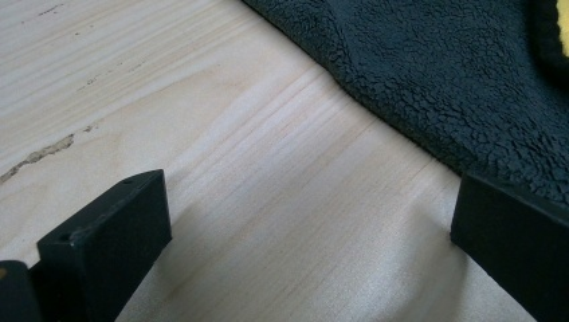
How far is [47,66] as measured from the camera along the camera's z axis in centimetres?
13.1

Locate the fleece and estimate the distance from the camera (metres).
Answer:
[455,81], 0.118 metres

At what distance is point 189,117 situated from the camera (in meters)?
0.118

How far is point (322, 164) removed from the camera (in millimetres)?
108

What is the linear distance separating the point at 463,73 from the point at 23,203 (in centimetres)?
17.5

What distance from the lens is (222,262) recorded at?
9.3 cm

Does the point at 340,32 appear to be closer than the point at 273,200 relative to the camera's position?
No

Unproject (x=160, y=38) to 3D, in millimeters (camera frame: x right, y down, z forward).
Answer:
(-60, -59, 139)

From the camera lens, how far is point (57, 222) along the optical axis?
0.098 metres

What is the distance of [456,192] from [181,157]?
10.1cm

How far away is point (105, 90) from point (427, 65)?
0.452 ft

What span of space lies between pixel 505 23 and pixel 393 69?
61 mm

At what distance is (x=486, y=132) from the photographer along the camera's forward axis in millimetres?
107

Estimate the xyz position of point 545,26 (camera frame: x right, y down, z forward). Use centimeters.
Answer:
(11.4, -5.9, 12.7)

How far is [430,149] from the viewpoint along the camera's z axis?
0.110m

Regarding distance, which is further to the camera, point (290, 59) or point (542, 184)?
point (290, 59)

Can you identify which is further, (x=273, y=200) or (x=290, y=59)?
(x=290, y=59)

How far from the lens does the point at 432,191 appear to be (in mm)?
103
